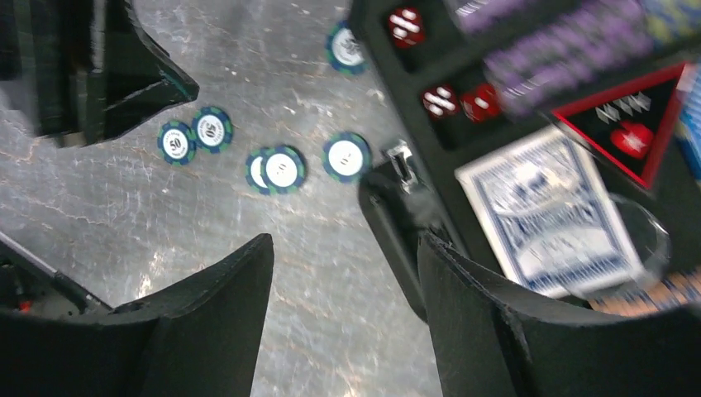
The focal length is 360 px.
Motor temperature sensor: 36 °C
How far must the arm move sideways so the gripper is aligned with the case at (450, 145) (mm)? 64 to the right
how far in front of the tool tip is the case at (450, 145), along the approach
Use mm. 82
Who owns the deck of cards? I can't tell from the photo who owns the cards.
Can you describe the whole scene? Several green and blue poker chips with white centres lie on a worn grey surface. To the right is an open black case with red dice, rows of purple and other coloured chips, and a deck of cards. The gripper's two dark fingers reach in from the bottom, and another dark object is at the top left.
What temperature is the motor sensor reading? The motor sensor reads 36 °C.
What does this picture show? It shows a gripper above a grey surface with loose poker chips and an open black case holding dice, chips and playing cards.
